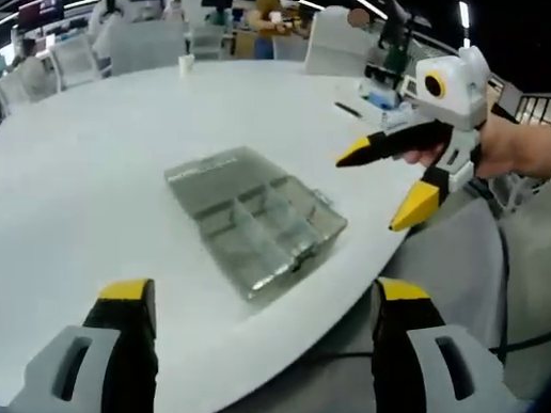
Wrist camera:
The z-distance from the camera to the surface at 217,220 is 11.3 inches.
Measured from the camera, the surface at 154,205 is 12.2 inches away.
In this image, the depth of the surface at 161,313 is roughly 8.3 inches.
